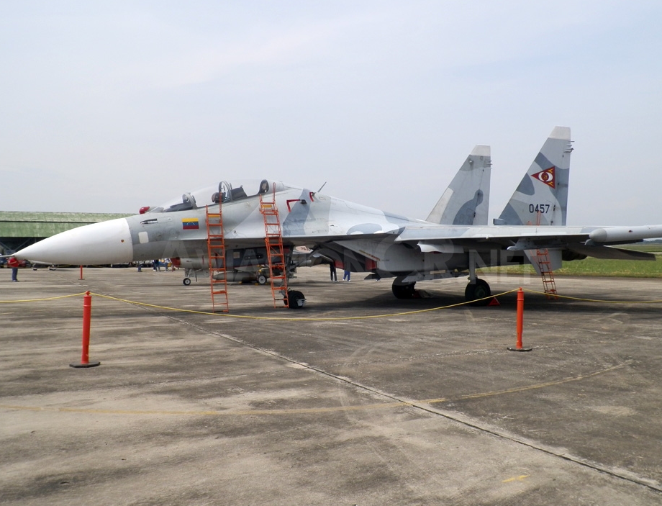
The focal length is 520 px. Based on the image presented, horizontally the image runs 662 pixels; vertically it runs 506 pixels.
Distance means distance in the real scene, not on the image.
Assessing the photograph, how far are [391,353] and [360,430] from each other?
321cm

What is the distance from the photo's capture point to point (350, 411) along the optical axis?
4.61 meters

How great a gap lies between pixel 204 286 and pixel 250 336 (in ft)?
51.5

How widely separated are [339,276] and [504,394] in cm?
2916

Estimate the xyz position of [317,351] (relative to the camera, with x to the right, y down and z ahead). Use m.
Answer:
(-0.19, 1.43, 7.46)

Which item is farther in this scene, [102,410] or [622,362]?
[622,362]

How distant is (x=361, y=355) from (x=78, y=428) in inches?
152

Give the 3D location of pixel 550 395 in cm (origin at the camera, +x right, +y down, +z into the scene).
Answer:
(221, 144, 514)

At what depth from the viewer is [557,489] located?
3.05 m

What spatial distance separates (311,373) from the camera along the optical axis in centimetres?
607

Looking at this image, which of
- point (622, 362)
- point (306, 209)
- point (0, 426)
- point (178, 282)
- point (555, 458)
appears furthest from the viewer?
point (178, 282)

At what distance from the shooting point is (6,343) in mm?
8116

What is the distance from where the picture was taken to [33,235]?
64231mm

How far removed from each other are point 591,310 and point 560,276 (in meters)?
19.7

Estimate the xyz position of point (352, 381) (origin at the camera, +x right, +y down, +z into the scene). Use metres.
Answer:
(0.24, 1.43, 5.69)

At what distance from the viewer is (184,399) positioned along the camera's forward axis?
5005 millimetres

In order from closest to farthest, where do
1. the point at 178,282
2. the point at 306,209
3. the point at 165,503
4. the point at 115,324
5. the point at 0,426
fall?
the point at 165,503
the point at 0,426
the point at 115,324
the point at 306,209
the point at 178,282

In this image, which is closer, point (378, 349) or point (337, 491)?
point (337, 491)

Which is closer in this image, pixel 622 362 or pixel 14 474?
pixel 14 474

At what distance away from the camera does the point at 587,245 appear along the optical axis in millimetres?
12696

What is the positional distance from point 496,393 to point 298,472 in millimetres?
2686

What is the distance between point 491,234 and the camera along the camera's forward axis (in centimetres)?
1229

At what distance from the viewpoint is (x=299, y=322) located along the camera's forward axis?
34.8 ft
